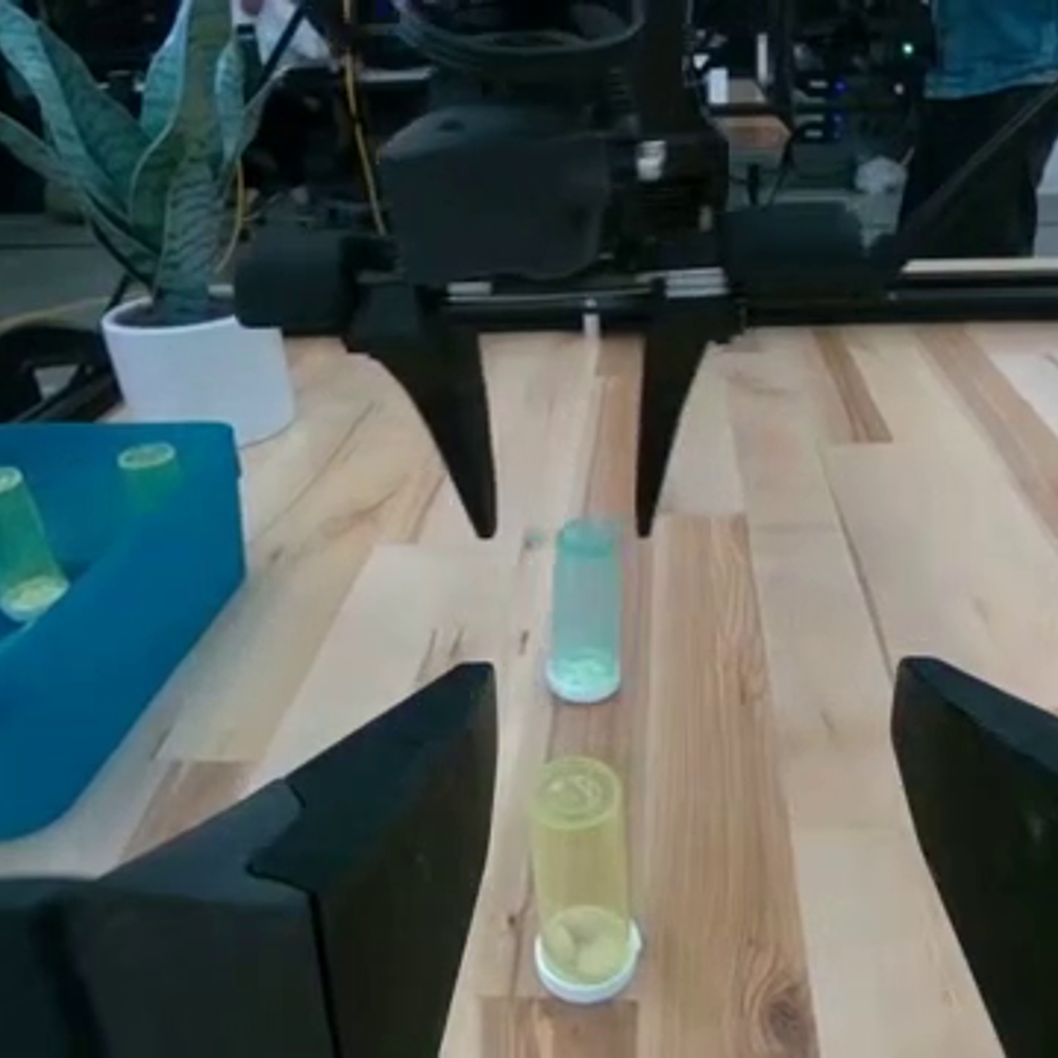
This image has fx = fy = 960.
**how wide would u say the pale yellow bottle @ x=589, y=944 is
(A) 0.022m
(B) 0.012m**
A

**the depth at the pale yellow bottle @ x=589, y=944?
(A) 0.238m
(B) 0.156m**
A

